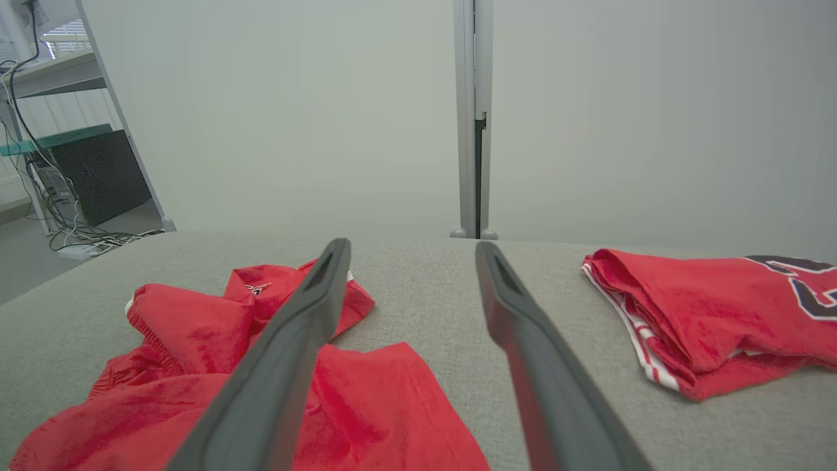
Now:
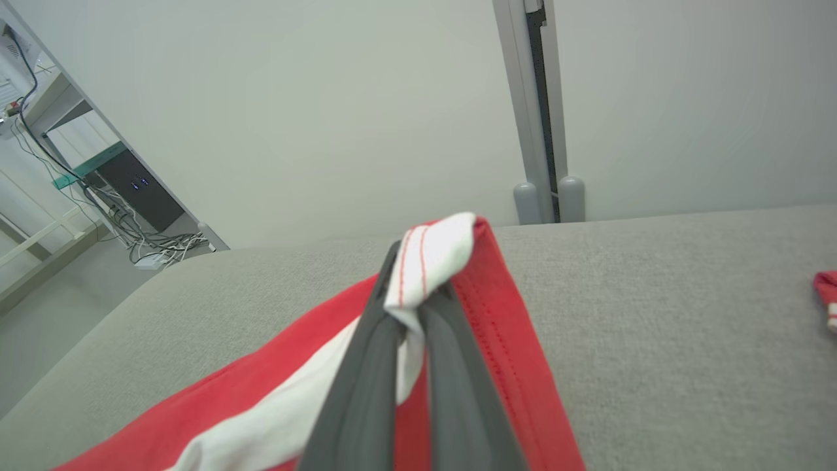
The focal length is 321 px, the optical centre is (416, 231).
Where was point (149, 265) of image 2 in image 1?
[75, 254]
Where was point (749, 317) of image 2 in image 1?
[550, 270]
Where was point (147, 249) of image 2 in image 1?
[74, 239]
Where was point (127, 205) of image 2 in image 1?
[67, 191]
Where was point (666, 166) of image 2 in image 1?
[548, 233]
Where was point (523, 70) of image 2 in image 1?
[468, 153]
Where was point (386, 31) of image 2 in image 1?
[386, 107]
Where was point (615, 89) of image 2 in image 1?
[521, 177]
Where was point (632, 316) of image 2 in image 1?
hidden
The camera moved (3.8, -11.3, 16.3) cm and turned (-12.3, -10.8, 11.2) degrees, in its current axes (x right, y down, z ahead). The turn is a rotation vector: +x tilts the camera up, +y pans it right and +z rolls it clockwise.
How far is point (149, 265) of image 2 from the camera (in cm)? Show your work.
Match in image 1: (75, 254)
Lens distortion: too large to triangulate
Estimated depth ≈ 151.0 cm
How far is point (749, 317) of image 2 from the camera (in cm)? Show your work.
Match in image 1: (550, 270)
Lens distortion: too large to triangulate
Estimated depth ≈ 16.3 cm
